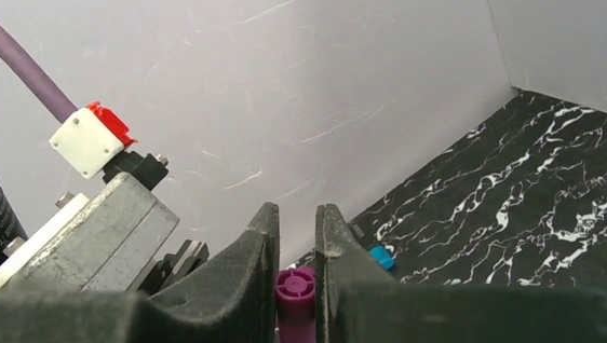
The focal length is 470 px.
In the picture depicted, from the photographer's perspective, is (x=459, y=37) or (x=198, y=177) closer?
(x=198, y=177)

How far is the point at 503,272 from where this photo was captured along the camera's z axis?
52.0cm

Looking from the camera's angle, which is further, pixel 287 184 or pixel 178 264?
pixel 287 184

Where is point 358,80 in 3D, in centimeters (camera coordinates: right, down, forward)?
(8.0, -13.3, 67.9)

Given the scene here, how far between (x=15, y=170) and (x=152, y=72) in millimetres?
193

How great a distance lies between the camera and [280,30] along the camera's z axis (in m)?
0.610

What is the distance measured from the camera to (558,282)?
48.7 cm

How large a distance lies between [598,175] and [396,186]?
0.276 meters

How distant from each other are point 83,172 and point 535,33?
0.702 metres

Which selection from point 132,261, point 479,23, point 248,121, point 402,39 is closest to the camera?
point 132,261

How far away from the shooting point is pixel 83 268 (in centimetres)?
12.2

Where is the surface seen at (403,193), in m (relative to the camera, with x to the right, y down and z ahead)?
(0.153, 0.034, 0.710)

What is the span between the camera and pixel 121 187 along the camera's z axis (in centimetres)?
13.8

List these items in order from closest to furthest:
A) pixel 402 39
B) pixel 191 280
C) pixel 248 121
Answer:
pixel 191 280 → pixel 248 121 → pixel 402 39

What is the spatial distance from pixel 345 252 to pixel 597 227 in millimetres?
528

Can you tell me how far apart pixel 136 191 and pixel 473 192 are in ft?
1.899

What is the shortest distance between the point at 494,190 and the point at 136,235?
58.2 cm

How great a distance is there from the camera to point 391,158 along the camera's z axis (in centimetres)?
74.5

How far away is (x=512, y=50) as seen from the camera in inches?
29.20

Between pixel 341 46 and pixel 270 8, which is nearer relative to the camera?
pixel 270 8

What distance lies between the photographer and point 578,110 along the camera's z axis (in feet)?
2.197

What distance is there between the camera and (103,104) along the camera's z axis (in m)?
0.563

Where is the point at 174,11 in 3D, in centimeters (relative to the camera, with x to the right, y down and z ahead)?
(-15.2, -19.0, 55.5)
